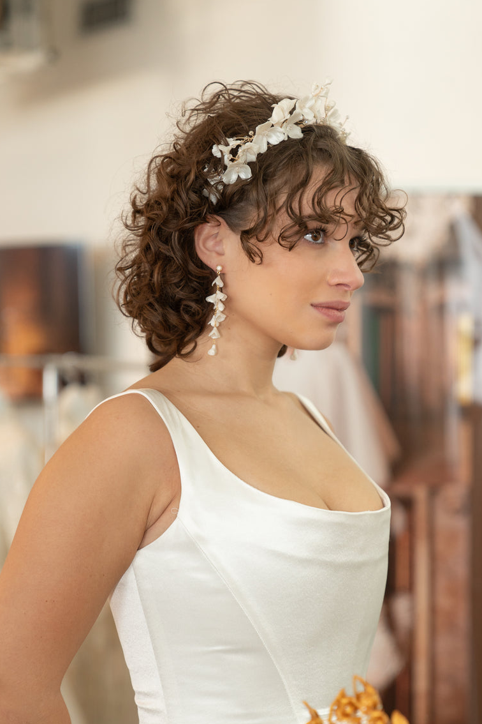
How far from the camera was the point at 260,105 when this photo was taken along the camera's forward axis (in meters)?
1.28

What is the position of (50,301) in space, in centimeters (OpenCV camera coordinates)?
(-87, -28, 398)

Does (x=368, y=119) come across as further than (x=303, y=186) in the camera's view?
Yes

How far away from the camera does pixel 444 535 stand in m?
2.64

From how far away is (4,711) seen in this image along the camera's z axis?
41.4 inches

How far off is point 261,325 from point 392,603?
5.48 ft

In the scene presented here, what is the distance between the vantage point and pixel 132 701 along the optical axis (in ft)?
8.98

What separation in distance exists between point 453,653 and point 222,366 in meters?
1.77

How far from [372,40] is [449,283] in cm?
97

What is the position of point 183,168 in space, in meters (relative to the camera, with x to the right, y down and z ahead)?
(-0.08, -0.27, 1.23)

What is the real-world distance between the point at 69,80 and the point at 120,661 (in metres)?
2.80

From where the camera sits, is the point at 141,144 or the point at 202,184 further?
the point at 141,144

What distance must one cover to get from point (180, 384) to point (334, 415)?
145 cm

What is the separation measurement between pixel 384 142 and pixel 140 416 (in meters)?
2.16

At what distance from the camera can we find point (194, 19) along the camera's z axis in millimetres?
3614

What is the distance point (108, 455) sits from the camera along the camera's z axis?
3.46ft

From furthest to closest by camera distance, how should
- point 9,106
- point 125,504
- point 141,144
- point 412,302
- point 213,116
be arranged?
point 9,106 > point 141,144 > point 412,302 > point 213,116 > point 125,504

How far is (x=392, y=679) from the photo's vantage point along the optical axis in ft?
8.63

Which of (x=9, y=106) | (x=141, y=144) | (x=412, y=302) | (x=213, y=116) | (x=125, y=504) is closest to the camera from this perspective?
(x=125, y=504)

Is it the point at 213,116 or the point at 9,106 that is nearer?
the point at 213,116

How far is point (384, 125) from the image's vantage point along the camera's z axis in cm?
300

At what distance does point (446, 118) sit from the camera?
2.94 meters

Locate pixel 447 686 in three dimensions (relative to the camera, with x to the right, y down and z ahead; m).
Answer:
(0.63, 0.98, 2.65)
